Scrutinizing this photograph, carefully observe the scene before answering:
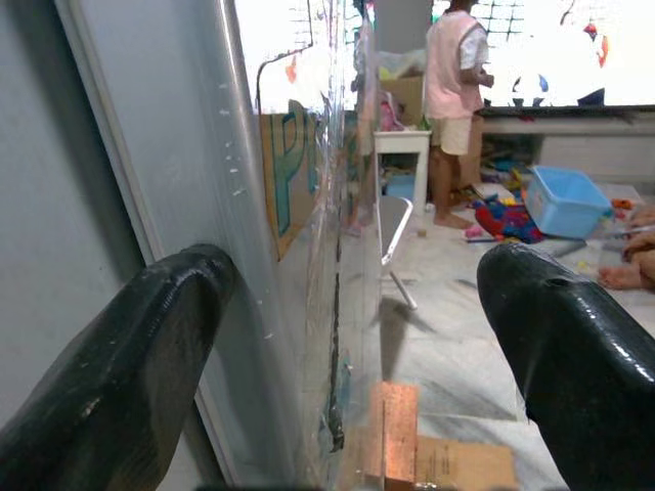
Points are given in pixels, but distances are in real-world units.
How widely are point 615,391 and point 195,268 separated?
0.07m

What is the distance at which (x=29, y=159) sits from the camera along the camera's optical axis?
0.09m

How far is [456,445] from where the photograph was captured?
3.037 ft

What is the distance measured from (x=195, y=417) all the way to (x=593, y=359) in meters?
0.11

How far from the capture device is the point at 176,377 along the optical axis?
7.1 cm

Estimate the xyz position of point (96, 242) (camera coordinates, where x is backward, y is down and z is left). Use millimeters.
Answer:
(-99, -1, 56)

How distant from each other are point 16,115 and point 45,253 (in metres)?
0.03

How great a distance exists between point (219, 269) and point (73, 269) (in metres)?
0.04

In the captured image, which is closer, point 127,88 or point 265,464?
point 127,88

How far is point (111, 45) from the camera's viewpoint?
0.08 m

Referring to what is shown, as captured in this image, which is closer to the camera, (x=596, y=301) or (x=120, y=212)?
(x=596, y=301)

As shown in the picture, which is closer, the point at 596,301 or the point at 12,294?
the point at 596,301

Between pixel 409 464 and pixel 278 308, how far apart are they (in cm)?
72.5

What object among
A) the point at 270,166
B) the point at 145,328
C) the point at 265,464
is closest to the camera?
the point at 145,328

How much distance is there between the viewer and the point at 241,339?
4.03 inches

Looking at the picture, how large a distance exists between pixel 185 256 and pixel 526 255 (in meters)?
0.07

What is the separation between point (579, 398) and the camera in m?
0.07

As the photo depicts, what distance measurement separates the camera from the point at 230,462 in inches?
4.97

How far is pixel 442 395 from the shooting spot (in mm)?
1048

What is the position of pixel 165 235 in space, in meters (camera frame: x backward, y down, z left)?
(-0.098, -0.002, 0.039)

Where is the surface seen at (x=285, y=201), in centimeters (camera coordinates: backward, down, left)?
(-9.8, -1.0, 1.1)

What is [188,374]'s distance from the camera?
7.5 cm

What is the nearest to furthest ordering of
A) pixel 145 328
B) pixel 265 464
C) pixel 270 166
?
pixel 145 328 < pixel 270 166 < pixel 265 464
